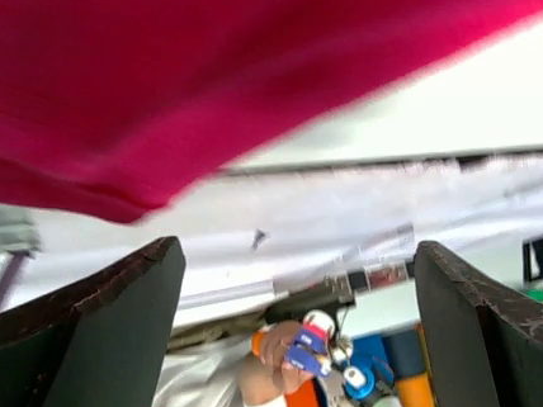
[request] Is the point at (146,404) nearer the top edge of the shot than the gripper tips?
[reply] No.
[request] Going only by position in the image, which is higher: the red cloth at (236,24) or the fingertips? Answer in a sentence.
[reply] The red cloth at (236,24) is higher in the image.
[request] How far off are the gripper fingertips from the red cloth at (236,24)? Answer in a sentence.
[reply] The gap from the gripper tips to the red cloth at (236,24) is around 7.9 cm.
